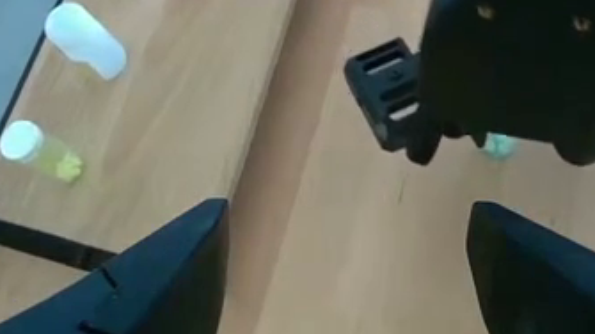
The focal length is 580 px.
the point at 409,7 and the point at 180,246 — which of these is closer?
the point at 180,246

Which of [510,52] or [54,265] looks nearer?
[510,52]

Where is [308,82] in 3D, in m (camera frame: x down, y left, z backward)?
(-0.068, -0.008, -0.456)

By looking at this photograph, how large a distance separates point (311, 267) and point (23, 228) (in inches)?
8.23

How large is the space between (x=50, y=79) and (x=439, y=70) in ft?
1.198

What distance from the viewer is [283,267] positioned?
0.416m

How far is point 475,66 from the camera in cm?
16.8

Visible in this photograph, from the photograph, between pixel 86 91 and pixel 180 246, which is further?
pixel 86 91

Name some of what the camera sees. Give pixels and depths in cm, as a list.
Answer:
- yellowish bottle (39, 150): 37.5 cm

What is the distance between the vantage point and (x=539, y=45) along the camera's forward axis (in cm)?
15.5

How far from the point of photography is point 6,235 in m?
0.418

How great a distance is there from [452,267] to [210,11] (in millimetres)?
259

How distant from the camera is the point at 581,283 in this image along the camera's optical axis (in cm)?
7.2

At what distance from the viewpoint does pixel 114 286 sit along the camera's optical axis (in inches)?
2.86

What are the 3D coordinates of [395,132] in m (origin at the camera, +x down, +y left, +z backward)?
(-0.016, -0.045, -0.268)

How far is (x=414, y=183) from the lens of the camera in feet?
1.361

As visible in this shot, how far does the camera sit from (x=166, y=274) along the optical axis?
0.076 meters
